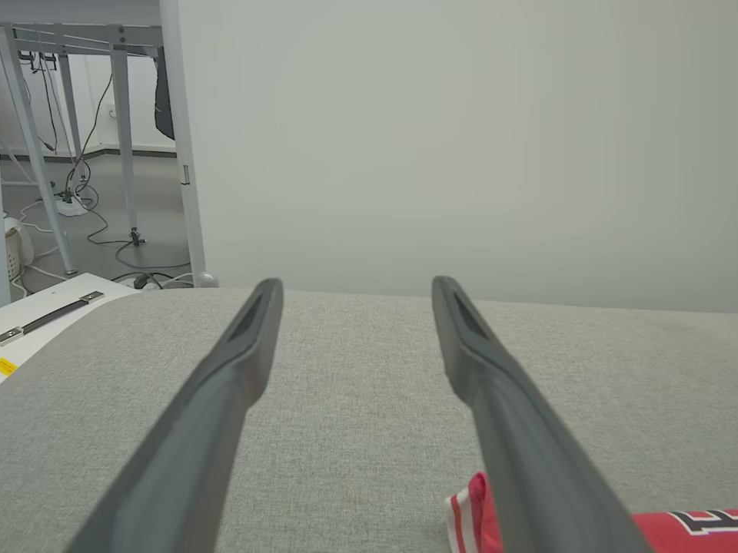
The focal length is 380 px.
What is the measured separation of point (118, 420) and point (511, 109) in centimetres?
58.4

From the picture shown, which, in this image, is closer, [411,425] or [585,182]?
[411,425]

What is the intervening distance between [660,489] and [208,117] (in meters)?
0.66

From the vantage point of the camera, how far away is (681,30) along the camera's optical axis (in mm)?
486

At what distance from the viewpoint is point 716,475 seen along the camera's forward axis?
259 mm

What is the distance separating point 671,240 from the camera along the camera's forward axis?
0.62 m

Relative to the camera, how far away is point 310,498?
0.725 feet

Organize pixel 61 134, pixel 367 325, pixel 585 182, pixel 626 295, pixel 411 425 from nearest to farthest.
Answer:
1. pixel 411 425
2. pixel 367 325
3. pixel 585 182
4. pixel 626 295
5. pixel 61 134

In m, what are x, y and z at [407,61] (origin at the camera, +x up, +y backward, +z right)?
(0.299, -0.512, 0.053)

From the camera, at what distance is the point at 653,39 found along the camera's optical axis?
0.49 m

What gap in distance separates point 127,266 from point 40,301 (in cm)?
48.0

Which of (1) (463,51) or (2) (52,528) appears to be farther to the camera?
(1) (463,51)

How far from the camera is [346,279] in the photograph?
2.207 ft

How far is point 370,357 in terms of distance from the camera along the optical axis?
0.34 metres

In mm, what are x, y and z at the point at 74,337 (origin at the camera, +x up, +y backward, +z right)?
(-61, -347, -291)

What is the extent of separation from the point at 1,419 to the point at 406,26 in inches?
23.63

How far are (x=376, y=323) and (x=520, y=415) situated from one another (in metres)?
0.32

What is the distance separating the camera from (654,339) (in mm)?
410

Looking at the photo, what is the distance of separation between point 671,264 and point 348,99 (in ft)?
1.93

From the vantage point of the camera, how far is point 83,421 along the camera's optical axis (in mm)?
253

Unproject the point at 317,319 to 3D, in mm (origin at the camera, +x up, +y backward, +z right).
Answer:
(-44, -389, -54)

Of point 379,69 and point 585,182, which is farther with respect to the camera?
point 585,182

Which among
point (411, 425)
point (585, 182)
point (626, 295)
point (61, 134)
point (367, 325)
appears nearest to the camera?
point (411, 425)
